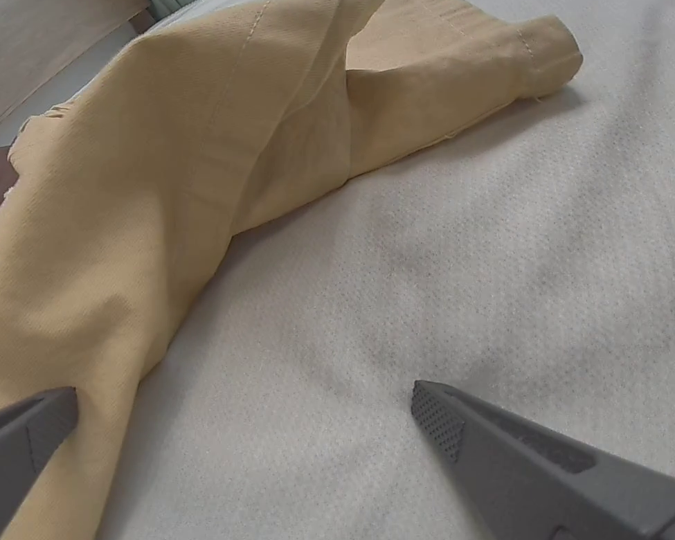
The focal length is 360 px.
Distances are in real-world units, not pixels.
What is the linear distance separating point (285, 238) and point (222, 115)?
5.3 cm

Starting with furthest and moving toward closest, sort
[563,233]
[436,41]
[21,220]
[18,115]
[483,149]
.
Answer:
1. [18,115]
2. [436,41]
3. [483,149]
4. [563,233]
5. [21,220]

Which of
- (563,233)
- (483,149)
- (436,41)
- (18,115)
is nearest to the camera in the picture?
(563,233)

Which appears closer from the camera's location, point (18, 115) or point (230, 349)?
point (230, 349)

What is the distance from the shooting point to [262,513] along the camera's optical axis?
7.9 cm

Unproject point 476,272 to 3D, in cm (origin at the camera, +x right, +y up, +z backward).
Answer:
(3.9, -0.1, -10.2)

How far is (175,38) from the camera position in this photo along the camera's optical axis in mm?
83

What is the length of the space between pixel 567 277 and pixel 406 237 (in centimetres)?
4.9

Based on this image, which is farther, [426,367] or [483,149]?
[483,149]

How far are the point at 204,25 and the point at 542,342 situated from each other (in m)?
0.12

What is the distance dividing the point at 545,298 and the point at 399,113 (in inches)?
3.18

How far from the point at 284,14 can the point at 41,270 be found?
0.11 metres

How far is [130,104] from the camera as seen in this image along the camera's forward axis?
0.281 ft

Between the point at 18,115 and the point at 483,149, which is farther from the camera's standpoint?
the point at 18,115

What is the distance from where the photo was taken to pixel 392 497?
77mm

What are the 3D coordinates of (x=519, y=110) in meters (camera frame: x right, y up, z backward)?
(0.073, 0.057, -0.127)

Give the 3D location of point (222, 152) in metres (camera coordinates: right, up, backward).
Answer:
(-0.036, 0.037, -0.106)

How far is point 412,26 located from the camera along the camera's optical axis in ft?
0.64

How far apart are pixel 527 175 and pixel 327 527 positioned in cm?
11.2

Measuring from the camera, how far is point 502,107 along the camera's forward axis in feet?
0.43

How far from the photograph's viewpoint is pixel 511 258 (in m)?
0.10

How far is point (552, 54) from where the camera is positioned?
0.376ft

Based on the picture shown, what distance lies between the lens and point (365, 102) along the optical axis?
5.20 inches
